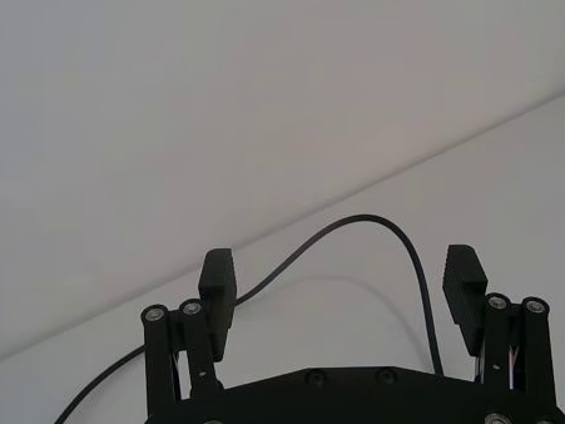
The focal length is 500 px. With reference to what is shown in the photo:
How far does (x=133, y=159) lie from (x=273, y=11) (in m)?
0.177

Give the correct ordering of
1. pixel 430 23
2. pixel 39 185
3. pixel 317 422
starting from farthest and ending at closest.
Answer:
1. pixel 430 23
2. pixel 39 185
3. pixel 317 422

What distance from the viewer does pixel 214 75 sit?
43.3 cm

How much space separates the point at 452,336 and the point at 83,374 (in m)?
0.299

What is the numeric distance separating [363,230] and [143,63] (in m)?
0.259

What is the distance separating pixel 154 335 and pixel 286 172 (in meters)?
0.361

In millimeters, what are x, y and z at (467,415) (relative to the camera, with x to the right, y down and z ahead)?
(40, 43, 102)

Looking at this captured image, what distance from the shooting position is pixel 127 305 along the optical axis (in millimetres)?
469

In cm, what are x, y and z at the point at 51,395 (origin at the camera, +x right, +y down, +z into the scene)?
(-18.3, 14.6, 40.4)

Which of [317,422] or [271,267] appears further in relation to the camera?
[271,267]

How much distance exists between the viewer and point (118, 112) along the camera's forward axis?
41.0 cm

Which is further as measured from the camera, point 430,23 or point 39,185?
point 430,23

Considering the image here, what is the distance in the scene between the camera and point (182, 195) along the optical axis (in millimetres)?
456

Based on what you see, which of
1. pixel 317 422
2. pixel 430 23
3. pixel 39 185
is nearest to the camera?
pixel 317 422

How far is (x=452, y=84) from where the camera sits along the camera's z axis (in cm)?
55.1

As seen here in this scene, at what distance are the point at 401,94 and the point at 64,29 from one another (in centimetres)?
32.4

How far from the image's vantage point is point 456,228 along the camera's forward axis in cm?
46.2

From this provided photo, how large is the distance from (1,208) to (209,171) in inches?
6.55

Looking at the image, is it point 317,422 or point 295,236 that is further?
point 295,236

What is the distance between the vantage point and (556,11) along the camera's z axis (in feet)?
1.937

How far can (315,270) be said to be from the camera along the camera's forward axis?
46.5 centimetres

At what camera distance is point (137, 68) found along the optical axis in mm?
405

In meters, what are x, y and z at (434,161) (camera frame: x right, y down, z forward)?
(0.181, -0.060, 0.575)
